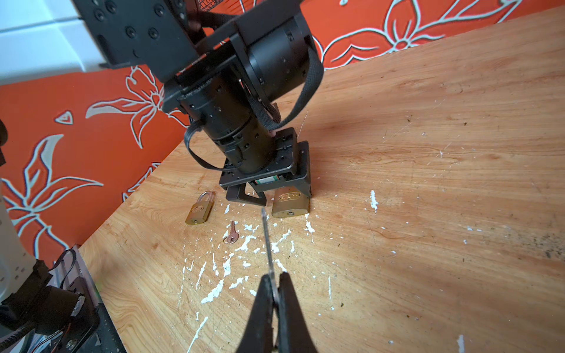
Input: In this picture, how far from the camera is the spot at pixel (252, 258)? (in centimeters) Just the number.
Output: 28.3
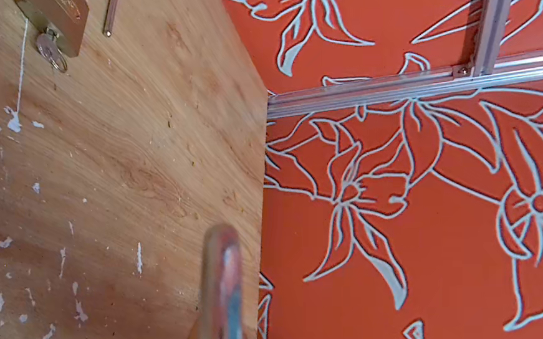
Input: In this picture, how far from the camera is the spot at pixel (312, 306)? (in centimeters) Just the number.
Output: 78.4
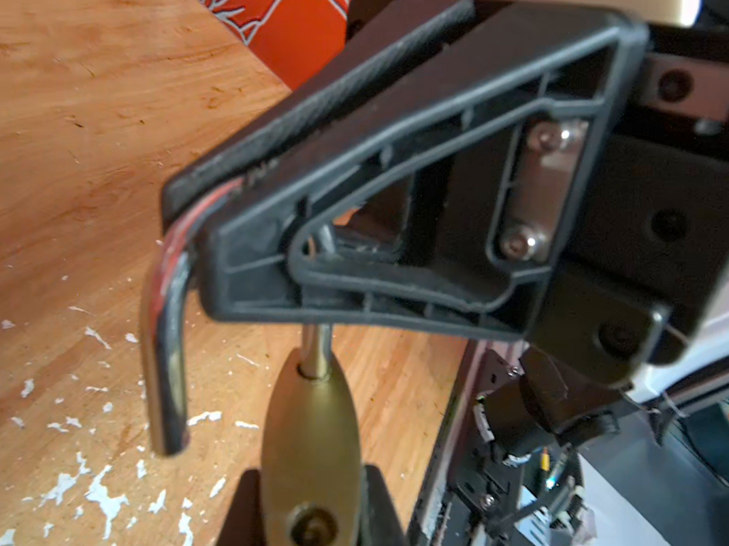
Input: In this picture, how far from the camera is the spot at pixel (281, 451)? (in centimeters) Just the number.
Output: 8.2
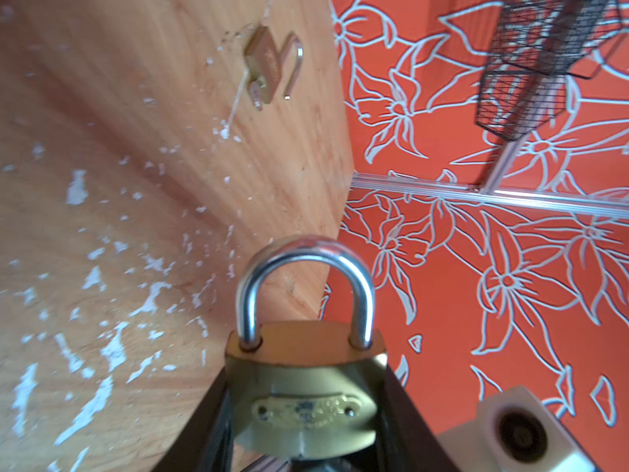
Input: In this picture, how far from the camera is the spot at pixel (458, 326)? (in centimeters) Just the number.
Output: 70.6
